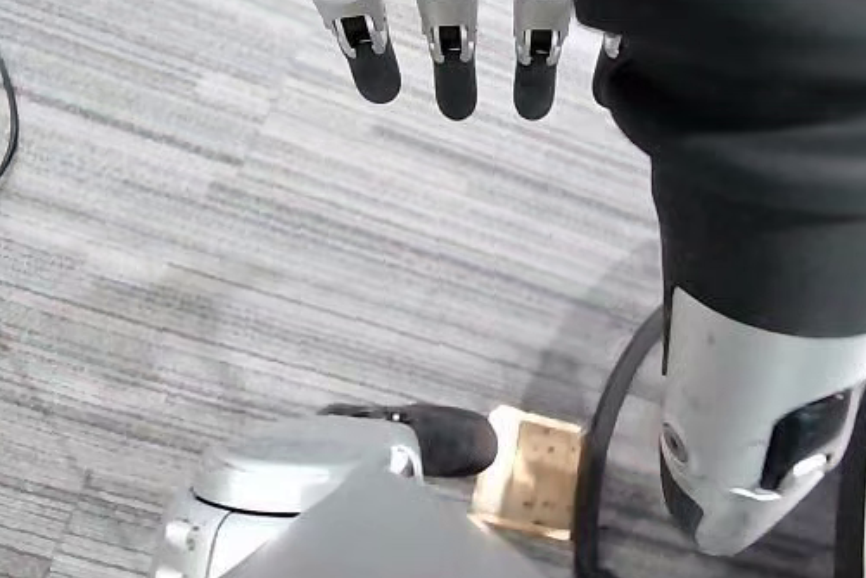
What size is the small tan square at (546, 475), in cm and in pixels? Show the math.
Actual size ≈ 8.9 cm
Endpoints: (493, 464), (576, 482)
Apparent size = sqrt((576 - 493)^2 + (482 - 464)^2) = 85 px
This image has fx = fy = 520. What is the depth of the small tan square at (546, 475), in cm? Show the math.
Depth = focal length * actual size / apparent size = 520 * 8.9 / 85 = 54.4 cm
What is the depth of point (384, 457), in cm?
29.8
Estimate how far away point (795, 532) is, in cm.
57.6
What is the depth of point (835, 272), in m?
0.065
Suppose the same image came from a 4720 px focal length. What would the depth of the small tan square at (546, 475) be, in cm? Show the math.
Depth = focal length * actual size / apparent size = 4720 * 8.9 / 85 = 494.2 cm
